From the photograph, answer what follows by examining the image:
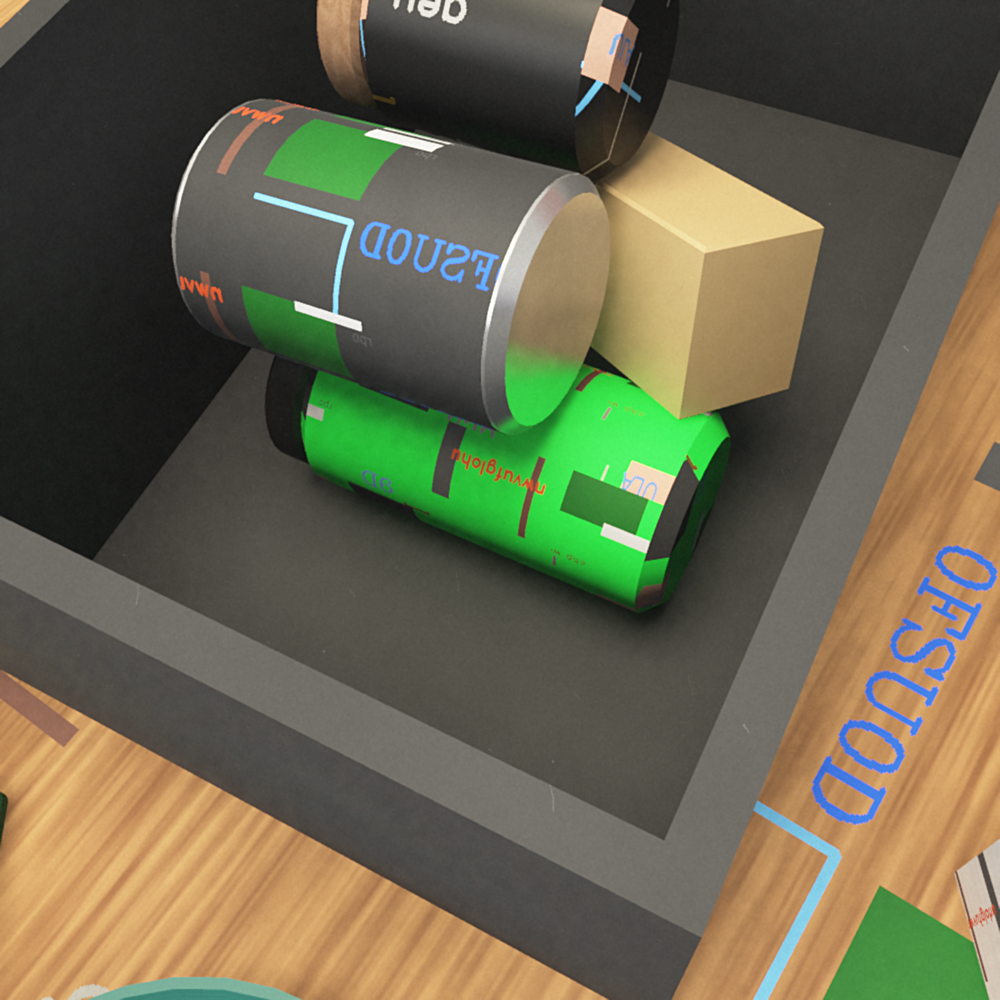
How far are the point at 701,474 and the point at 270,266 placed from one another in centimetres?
13.9

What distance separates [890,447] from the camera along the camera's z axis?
21.4 cm

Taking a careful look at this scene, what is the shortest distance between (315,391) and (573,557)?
0.332 feet

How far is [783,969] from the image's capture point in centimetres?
32.5

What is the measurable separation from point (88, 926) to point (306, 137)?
0.822 ft

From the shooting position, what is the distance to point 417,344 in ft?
0.947

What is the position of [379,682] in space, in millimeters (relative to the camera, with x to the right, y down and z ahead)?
(-41, 62, 377)

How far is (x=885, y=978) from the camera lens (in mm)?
322

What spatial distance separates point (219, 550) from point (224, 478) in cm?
3.1

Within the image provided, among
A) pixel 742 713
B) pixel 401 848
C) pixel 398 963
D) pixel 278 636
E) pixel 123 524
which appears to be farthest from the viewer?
pixel 123 524

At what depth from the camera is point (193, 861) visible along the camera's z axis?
355 millimetres

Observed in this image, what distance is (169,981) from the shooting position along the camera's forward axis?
297mm

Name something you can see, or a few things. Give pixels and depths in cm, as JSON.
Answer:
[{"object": "block", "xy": [701, 281], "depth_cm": 31.0}]

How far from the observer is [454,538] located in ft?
1.321

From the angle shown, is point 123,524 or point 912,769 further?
point 123,524

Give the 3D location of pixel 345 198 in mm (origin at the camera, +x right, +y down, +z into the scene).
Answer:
(-41, -80, 292)

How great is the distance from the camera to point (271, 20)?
38.9cm

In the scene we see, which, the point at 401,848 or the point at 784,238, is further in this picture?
the point at 784,238
